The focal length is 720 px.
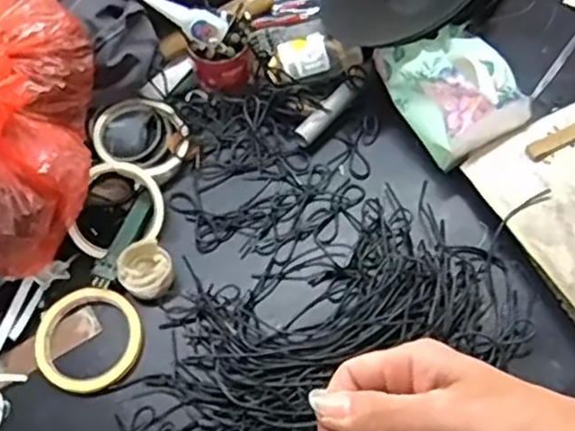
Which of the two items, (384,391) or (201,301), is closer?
(384,391)

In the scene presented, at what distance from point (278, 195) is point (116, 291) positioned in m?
0.180

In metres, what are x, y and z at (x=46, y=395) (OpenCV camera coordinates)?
(-0.212, 0.158, 0.632)

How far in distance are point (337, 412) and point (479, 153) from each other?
1.408 ft

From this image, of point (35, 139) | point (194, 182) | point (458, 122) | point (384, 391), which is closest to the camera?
point (384, 391)

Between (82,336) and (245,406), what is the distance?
16.9 centimetres

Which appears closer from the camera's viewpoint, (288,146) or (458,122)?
(458,122)

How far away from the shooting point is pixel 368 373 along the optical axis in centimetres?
32.4

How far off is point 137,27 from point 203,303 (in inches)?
11.25

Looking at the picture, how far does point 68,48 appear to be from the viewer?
0.613m

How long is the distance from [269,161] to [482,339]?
0.889 ft

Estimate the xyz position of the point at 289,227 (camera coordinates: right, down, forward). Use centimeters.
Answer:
(0.2, 1.2, 69.0)

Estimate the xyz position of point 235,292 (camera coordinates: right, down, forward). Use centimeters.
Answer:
(-4.7, 7.0, 65.2)

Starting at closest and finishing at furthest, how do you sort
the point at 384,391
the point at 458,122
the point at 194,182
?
the point at 384,391
the point at 458,122
the point at 194,182

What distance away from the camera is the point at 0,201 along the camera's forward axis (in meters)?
0.584

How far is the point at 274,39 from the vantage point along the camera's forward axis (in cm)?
78.8

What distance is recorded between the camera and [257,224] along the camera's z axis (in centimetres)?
69.5

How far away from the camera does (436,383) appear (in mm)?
308

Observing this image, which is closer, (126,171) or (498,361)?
(498,361)

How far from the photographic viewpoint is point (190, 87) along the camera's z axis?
0.781m

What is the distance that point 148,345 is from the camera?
65.1cm

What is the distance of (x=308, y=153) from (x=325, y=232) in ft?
0.296

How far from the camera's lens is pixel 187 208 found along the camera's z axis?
0.707 meters
